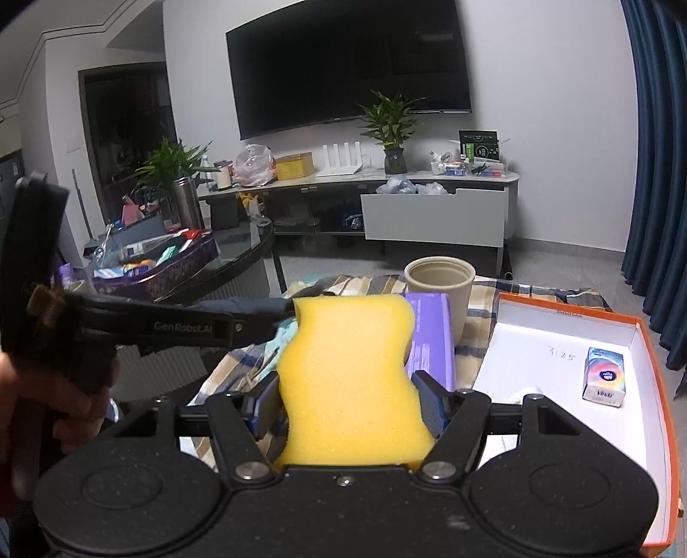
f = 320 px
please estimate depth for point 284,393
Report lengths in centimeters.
12.3 centimetres
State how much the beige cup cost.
I can't tell what the cup cost from the photo.
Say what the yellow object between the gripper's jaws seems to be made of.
It seems to be made of soft, porous foam.
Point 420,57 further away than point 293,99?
no
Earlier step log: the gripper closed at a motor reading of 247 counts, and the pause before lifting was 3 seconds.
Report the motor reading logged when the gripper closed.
247 counts
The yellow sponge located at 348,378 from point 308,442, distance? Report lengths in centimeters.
3.2 centimetres
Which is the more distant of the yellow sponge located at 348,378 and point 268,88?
point 268,88
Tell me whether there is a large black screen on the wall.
Yes, a large black screen is on the back wall.
